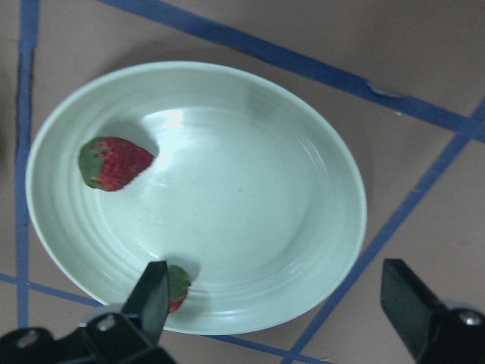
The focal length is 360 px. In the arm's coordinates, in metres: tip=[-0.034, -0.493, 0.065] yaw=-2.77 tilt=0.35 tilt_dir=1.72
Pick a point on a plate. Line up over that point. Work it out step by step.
Plate: at (248, 200)
Going straight down, the gripper lands at: (277, 188)
Error right in the image ≈ -0.019 m
Error up in the image ≈ -0.010 m
Image right, in the arm's axes = (cos(yaw), sin(yaw)) = (cos(-2.77), sin(-2.77)) = (-0.932, -0.363)
Image up, in the arm's axes = (-sin(yaw), cos(yaw)) = (0.363, -0.932)
Move = error right × image right + error up × image up = -0.019 × (-0.932, -0.363) + (-0.010) × (0.363, -0.932) = (0.014, 0.016) m
New position = tip + move = (-0.034, -0.493) + (0.014, 0.016) = (-0.020, -0.477) m
Distance to move = √(0.014² + 0.016²) = 0.021 m
Lined up before moving (within 0.02 m)? 0.021 ≥ 0.02, so no
